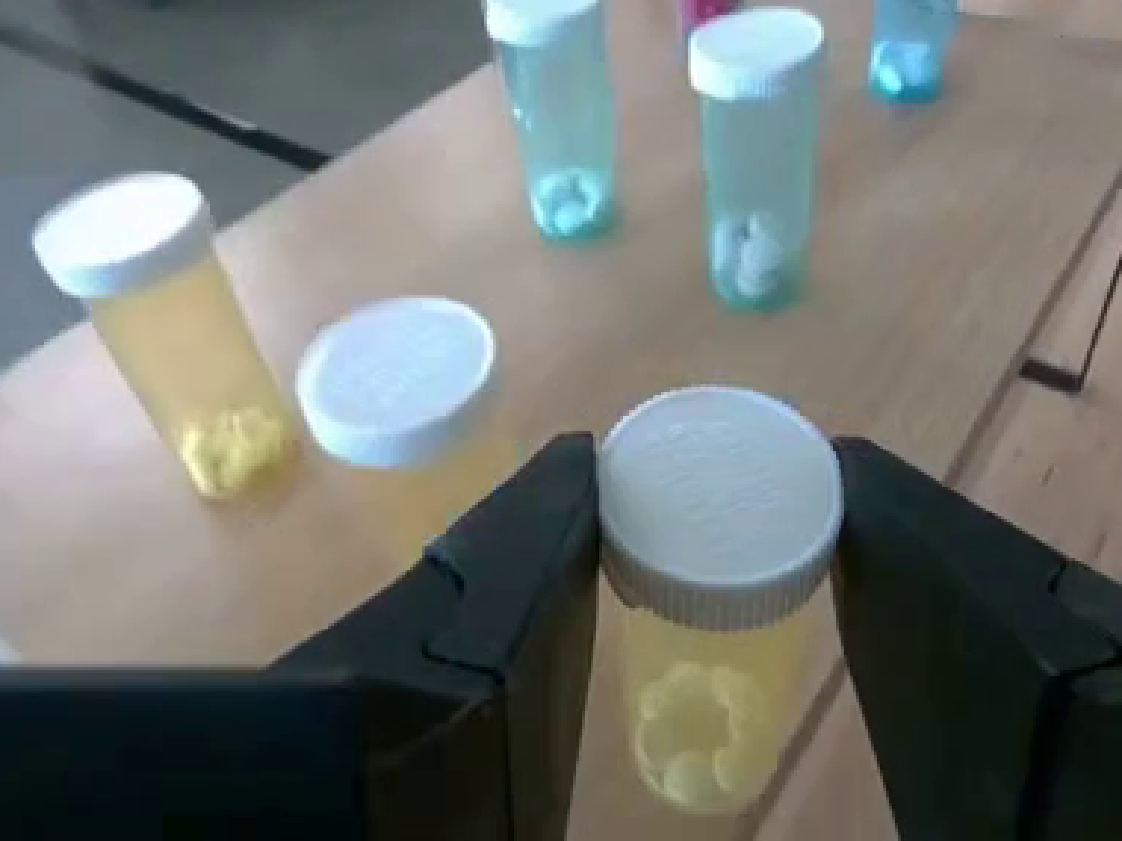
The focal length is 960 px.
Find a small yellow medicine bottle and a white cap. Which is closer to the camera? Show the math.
Small yellow medicine bottle: at (125, 237), depth ≈ 15.4 cm
White cap: at (716, 470), depth ≈ 9.6 cm
Depths: 9.6 < 15.4
Closer to the camera: white cap
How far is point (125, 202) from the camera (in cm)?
16.1
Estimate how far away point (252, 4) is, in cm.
298.4
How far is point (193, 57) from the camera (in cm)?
274.3
